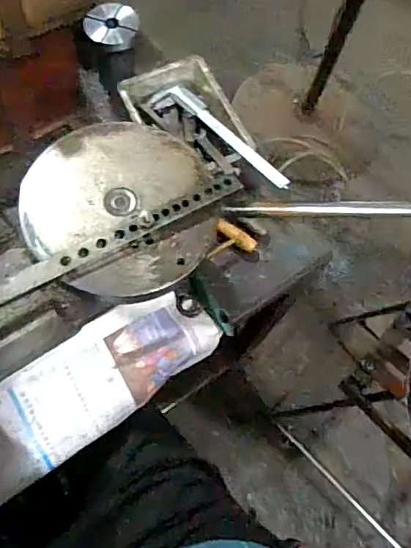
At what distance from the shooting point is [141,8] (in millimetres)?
2276

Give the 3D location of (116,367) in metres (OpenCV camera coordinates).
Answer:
(-0.096, 0.099, 0.544)

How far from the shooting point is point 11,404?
515 mm

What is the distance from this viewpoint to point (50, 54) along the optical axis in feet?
1.832

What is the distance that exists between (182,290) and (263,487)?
2.529ft

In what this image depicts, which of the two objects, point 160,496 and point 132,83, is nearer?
point 160,496

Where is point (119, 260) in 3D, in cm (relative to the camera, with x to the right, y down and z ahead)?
(-8.1, -1.3, 46.8)

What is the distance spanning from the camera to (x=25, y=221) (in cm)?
46.6

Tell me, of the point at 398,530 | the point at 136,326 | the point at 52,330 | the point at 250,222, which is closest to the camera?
the point at 52,330

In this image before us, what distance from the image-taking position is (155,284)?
1.532ft

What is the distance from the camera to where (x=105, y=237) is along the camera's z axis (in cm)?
46.0

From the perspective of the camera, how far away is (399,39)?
2316 millimetres

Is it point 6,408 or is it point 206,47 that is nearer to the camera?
point 6,408

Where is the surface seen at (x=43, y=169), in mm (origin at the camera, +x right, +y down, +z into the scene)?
(-162, -105, 492)

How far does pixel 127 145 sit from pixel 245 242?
19.5cm

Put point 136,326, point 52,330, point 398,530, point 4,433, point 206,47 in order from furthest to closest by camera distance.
point 206,47, point 398,530, point 136,326, point 4,433, point 52,330

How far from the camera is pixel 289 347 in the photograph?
4.345ft

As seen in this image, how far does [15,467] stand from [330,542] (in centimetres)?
92.4

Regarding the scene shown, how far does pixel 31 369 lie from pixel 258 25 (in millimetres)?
1819

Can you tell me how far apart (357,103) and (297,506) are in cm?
124.3

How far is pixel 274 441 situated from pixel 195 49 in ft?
5.127

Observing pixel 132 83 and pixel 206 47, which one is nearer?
pixel 132 83

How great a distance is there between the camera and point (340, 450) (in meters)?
1.274
